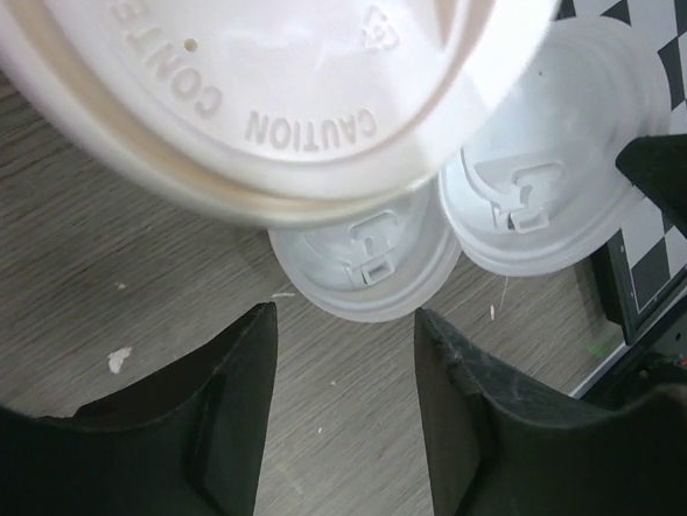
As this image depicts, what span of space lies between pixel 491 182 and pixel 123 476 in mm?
159

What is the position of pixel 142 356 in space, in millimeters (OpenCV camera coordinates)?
(-73, 36, 185)

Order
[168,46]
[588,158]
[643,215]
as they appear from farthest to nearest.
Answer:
[643,215]
[588,158]
[168,46]

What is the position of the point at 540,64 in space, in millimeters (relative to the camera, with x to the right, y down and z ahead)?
(67, -66, 170)

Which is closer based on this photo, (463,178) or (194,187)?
(194,187)

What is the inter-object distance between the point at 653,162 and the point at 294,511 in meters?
0.213

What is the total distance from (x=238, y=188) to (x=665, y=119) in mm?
178

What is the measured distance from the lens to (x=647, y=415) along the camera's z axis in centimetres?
3.8

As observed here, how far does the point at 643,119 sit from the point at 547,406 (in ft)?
0.501

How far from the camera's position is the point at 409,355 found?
25.0cm

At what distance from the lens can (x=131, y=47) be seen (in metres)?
0.056

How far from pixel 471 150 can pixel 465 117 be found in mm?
96

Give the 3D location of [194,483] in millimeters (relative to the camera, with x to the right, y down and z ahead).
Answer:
(-22, 33, 73)

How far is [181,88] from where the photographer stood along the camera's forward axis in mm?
60

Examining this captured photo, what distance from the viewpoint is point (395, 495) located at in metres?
0.269

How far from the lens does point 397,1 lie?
0.070 m

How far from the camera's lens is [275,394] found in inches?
8.53

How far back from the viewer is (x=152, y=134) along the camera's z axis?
0.062m

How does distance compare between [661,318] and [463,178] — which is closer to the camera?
[463,178]

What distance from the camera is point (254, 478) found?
11.8 cm

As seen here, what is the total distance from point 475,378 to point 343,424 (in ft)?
0.531

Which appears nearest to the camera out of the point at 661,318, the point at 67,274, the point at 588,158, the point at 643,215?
the point at 67,274

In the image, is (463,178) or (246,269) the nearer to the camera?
(463,178)
